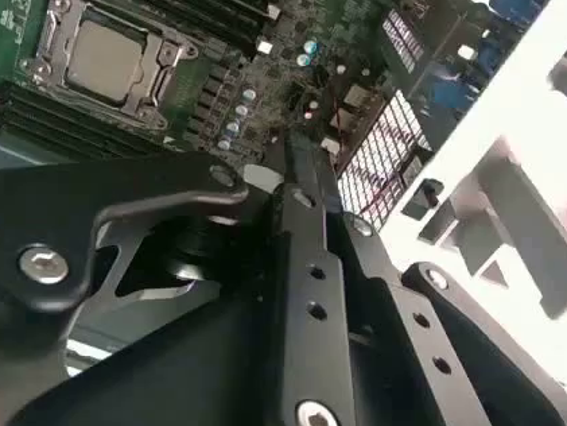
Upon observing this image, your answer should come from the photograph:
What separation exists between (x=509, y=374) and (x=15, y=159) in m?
0.352

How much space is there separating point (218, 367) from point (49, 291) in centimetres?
2.6

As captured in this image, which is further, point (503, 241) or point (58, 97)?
point (503, 241)

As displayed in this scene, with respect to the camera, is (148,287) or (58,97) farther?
(58,97)

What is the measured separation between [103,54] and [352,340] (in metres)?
0.288

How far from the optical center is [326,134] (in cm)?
33.9

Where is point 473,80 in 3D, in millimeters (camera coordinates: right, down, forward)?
(77, -54, 217)

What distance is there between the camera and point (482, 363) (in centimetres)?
10.8

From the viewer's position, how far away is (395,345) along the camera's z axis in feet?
0.303

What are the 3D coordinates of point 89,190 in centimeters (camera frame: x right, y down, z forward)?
(-3.4, -0.4, 9.1)

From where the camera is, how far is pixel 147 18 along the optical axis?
31.7 cm

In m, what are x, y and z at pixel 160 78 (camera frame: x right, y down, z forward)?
(-0.079, -0.086, 0.338)

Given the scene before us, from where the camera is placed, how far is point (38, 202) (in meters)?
0.083

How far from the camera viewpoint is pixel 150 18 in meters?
0.317

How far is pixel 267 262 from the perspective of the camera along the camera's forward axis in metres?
0.103

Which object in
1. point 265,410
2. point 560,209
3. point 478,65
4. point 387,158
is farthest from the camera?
point 560,209

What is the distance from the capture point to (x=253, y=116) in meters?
0.358

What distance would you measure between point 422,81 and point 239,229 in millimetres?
148

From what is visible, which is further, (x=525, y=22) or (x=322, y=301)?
(x=525, y=22)

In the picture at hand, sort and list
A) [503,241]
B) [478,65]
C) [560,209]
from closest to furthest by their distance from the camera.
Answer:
[478,65]
[503,241]
[560,209]

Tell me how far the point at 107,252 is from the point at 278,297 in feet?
0.111

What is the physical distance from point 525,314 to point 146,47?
393 millimetres

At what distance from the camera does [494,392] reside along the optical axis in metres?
0.105
